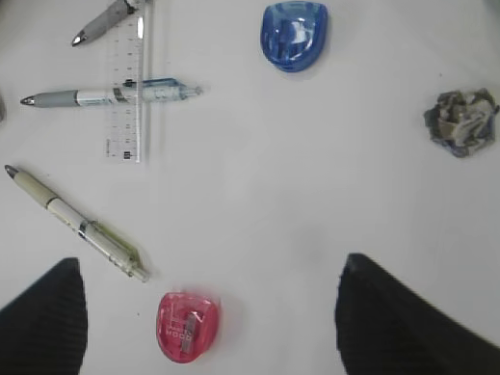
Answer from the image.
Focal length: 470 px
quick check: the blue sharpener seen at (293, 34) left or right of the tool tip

right

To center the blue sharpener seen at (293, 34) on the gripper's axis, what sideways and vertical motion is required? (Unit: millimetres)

53 mm right / 31 mm up

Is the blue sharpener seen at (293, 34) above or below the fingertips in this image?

above

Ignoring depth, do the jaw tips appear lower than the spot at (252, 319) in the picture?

no

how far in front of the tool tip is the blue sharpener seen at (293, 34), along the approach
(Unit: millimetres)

183 mm

